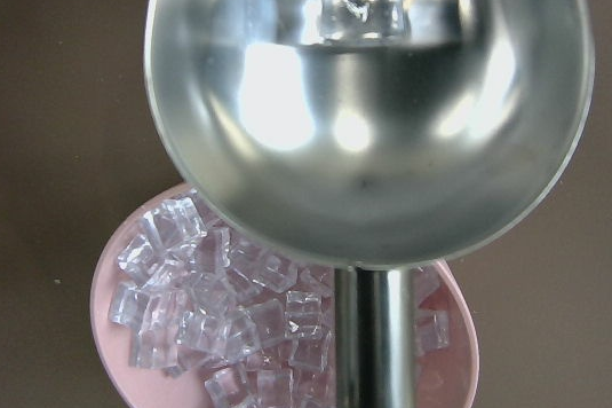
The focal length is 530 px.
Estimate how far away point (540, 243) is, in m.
0.321
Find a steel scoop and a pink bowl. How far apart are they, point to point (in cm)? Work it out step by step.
Steel scoop: at (371, 57), depth ~ 14.1 cm
Pink bowl: at (171, 403), depth ~ 30.1 cm
Offset in the image plane ~ 19.5 cm
Depth offset = 30.1 - 14.1 = 16.0 cm
Distance = sqrt(offset in the image plane**2 + depth offset**2) = sqrt(19.5**2 + 16.0**2) = 25.2 cm
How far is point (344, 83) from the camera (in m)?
0.141
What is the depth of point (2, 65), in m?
0.339
